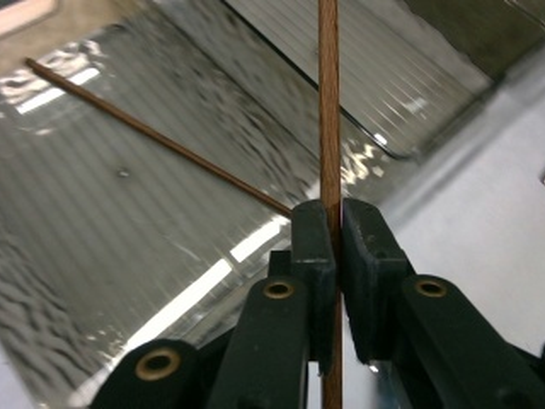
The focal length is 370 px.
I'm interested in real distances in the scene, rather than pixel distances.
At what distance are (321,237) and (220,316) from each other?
0.163 m

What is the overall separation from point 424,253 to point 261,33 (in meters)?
0.227

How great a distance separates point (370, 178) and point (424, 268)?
73mm

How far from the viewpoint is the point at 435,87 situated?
0.297 m

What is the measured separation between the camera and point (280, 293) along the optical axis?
0.070m

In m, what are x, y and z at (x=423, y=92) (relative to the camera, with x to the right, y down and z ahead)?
(0.125, -0.092, 0.296)

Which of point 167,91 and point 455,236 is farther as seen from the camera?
point 167,91

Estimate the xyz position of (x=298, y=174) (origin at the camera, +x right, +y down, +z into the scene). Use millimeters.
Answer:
(19, -21, 265)

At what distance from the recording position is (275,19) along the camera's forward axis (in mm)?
327

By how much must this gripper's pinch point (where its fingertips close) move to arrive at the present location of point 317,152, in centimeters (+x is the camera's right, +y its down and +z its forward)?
(1.5, -4.6, 16.0)

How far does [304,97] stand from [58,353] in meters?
0.236

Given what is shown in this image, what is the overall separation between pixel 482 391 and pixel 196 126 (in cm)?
26.4

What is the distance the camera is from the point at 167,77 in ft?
0.982

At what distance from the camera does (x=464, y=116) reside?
0.940 feet

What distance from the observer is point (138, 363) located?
0.057 m

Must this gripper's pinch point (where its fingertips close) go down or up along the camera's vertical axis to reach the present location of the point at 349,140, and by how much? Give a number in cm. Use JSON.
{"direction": "up", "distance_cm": 5.6}

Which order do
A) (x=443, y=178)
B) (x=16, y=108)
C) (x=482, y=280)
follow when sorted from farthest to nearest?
1. (x=16, y=108)
2. (x=443, y=178)
3. (x=482, y=280)

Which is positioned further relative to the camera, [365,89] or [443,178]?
[365,89]

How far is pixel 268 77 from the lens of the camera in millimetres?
301

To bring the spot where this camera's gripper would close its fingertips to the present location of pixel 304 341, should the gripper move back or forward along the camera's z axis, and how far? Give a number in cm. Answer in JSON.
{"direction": "back", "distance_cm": 5.5}

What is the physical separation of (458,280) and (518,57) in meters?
0.146

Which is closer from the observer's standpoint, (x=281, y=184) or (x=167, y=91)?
(x=281, y=184)

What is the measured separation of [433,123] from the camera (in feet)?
0.930

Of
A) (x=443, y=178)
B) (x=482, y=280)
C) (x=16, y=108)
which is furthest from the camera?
(x=16, y=108)

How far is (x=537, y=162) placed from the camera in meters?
0.272

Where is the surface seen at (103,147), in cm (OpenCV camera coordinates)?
(-12.1, -4.1, 27.4)

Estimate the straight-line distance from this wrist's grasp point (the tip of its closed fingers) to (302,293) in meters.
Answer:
0.048
